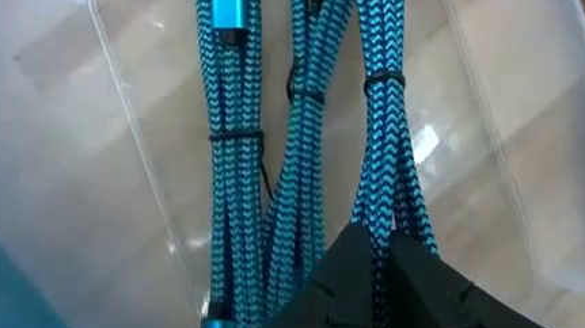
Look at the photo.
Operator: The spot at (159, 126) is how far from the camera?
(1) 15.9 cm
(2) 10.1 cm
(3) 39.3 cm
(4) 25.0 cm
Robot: (1) 15.9 cm
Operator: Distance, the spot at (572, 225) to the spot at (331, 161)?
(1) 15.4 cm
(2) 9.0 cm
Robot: (2) 9.0 cm
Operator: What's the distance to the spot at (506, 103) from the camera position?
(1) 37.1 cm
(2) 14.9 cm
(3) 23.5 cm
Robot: (2) 14.9 cm
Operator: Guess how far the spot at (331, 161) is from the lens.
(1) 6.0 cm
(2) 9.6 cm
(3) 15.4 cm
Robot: (3) 15.4 cm
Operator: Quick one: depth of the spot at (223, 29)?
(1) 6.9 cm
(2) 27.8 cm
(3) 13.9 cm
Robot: (3) 13.9 cm
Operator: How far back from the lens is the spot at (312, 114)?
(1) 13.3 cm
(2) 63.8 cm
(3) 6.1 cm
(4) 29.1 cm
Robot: (1) 13.3 cm
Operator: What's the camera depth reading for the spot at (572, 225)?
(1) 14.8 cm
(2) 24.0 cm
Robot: (1) 14.8 cm
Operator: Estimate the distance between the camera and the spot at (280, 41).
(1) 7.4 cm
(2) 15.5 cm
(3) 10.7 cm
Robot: (2) 15.5 cm
